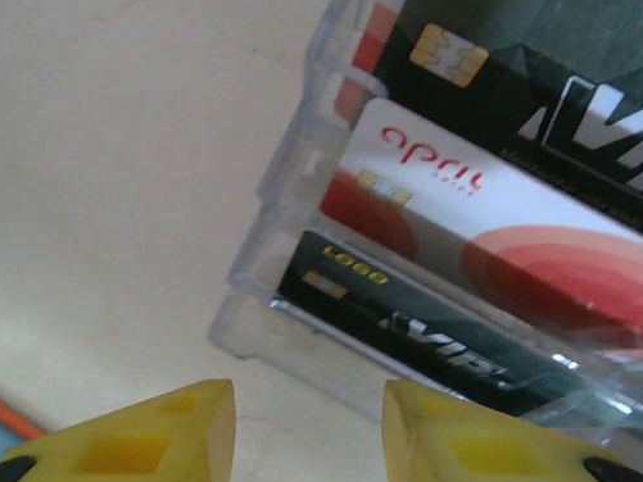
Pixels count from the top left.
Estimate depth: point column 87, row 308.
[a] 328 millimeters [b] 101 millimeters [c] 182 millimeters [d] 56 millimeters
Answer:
c
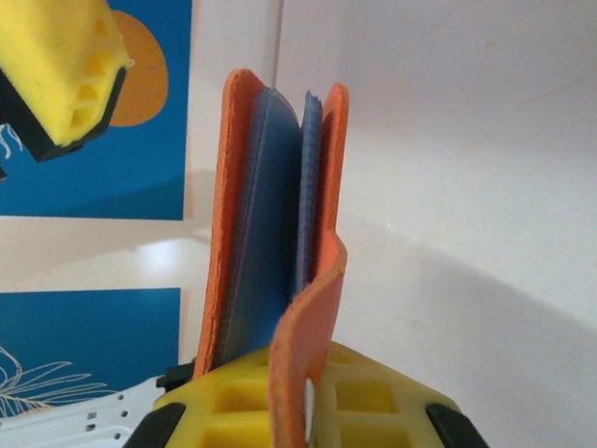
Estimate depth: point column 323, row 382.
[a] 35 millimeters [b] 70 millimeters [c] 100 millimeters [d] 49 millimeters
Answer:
b
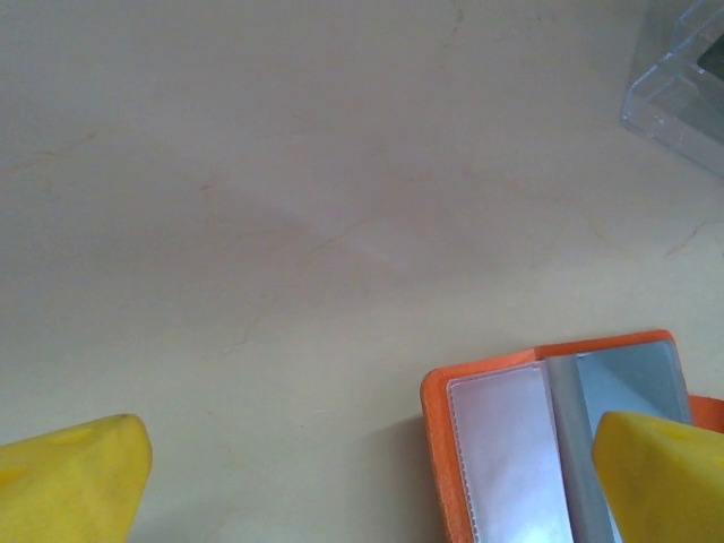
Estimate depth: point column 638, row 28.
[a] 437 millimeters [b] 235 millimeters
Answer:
b
